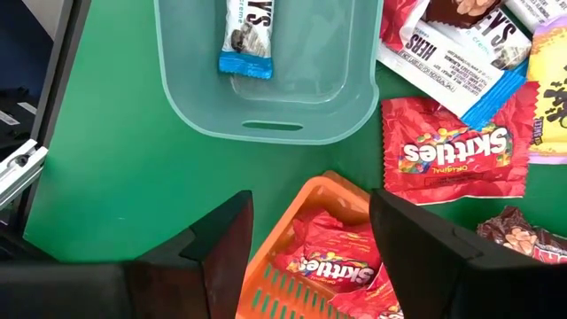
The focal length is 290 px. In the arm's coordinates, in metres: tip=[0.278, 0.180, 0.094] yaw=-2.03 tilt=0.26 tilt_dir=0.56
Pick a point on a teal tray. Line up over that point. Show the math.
Teal tray: at (267, 106)
Spot straight below the gripper: (319, 180)
Error right in the image ≈ -0.038 m
Error up in the image ≈ 0.035 m
Image right, in the arm's axes = (cos(yaw), sin(yaw)) = (cos(-2.03), sin(-2.03)) = (-0.443, -0.896)
Image up, in the arm's axes = (-sin(yaw), cos(yaw)) = (0.896, -0.443)
Move = error right × image right + error up × image up = -0.038 × (-0.443, -0.896) + 0.035 × (0.896, -0.443) = (0.048, 0.019) m
Target = tip + move = (0.278, 0.180) + (0.048, 0.019) = (0.326, 0.199) m
Distance to move = √(0.048² + 0.019²) = 0.052 m
Lined up to begin with (within 0.02 m)? 0.052 ≥ 0.02, so no
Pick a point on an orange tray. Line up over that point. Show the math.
Orange tray: at (278, 232)
Spot straight below the gripper: (319, 180)
Error right in the image ≈ -0.022 m
Error up in the image ≈ -0.031 m
Image right, in the arm's axes = (cos(yaw), sin(yaw)) = (cos(-2.03), sin(-2.03)) = (-0.443, -0.896)
Image up, in the arm's axes = (-sin(yaw), cos(yaw)) = (0.896, -0.443)
Move = error right × image right + error up × image up = -0.022 × (-0.443, -0.896) + (-0.031) × (0.896, -0.443) = (-0.018, 0.033) m
Target = tip + move = (0.278, 0.180) + (-0.018, 0.033) = (0.260, 0.213) m
Distance to move = √((-0.018)² + 0.033²) = 0.038 m
Lined up to begin with (within 0.02 m)? 0.038 ≥ 0.02, so no
